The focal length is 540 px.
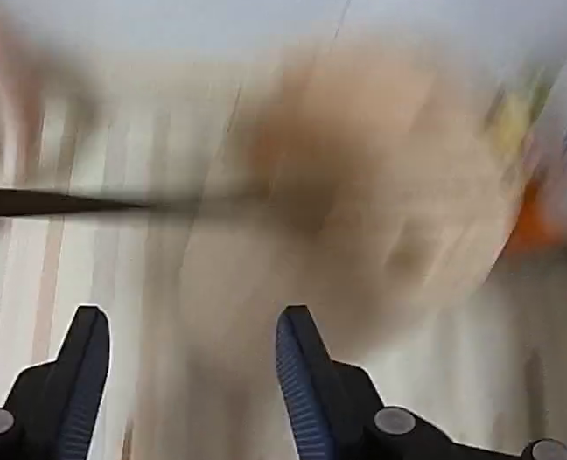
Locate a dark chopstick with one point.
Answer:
(10,201)

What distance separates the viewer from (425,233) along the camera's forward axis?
0.706 ft

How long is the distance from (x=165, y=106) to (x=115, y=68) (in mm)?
56

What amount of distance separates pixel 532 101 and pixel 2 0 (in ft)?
1.351

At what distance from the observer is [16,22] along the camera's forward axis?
1.240 ft

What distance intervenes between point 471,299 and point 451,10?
24.5 cm

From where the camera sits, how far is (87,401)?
95 millimetres

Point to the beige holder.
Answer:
(369,156)

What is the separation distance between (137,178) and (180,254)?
0.074 meters

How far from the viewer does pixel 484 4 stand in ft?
1.336

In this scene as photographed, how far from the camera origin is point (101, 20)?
39.2 cm

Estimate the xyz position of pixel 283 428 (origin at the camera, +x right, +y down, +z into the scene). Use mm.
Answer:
(3, 141, 367)

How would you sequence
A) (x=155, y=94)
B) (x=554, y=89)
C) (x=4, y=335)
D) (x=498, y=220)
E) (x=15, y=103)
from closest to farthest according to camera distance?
(x=498, y=220) < (x=15, y=103) < (x=4, y=335) < (x=554, y=89) < (x=155, y=94)

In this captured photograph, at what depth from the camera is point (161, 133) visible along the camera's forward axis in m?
0.445

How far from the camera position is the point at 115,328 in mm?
367

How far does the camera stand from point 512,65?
18.80 inches

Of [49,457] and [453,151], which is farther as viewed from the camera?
[453,151]

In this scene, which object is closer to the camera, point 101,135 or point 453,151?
point 453,151

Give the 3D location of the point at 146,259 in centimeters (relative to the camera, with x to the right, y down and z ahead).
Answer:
(-10.2, 2.3, 39.5)
